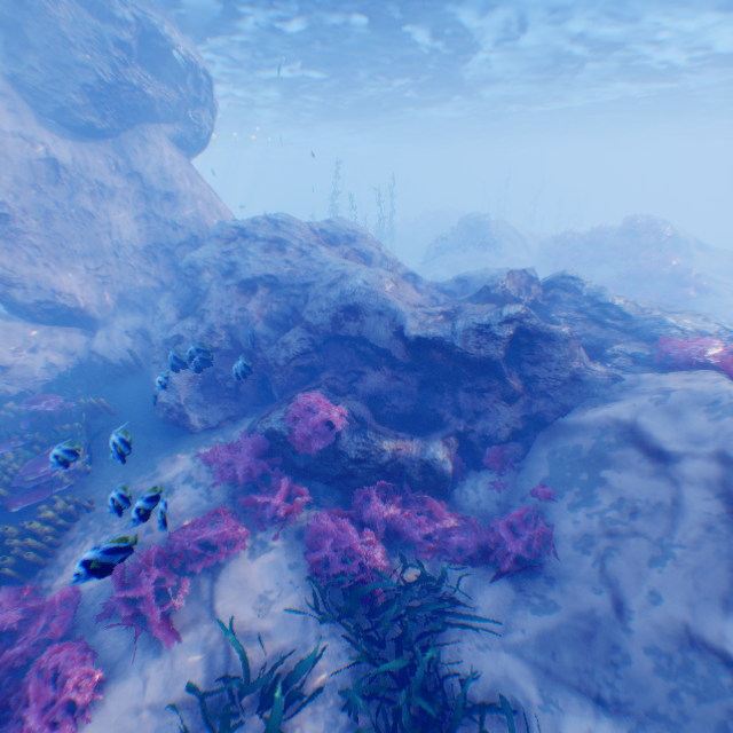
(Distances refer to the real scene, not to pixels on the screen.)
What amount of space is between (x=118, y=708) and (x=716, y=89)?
4491 cm

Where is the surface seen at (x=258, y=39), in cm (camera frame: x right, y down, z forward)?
(-494, -1493, 1673)

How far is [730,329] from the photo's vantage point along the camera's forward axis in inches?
371

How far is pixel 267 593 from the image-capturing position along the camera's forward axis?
612cm

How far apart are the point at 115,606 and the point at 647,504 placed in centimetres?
864

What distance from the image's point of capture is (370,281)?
975 cm

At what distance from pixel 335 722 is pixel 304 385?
636 centimetres

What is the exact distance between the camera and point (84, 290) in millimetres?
11727

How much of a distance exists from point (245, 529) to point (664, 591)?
665cm

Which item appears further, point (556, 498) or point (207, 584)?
point (556, 498)

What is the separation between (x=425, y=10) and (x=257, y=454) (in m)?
17.9

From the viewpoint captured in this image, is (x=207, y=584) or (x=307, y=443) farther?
(x=307, y=443)

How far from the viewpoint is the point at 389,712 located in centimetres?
488

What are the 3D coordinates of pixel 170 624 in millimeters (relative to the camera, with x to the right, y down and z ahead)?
(-2983, 3923, 5566)

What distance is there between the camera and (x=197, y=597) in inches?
237

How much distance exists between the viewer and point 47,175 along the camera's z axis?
11445 millimetres

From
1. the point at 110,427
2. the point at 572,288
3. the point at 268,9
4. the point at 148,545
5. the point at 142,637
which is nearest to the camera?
the point at 142,637

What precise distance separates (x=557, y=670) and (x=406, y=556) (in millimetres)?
2688

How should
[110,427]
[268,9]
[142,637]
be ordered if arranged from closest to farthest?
1. [142,637]
2. [110,427]
3. [268,9]

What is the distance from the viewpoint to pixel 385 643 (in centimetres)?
562

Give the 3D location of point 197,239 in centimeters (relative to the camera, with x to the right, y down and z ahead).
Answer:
(-645, -483, 1399)

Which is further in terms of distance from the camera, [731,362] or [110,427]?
[110,427]

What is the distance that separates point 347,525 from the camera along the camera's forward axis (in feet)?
22.0
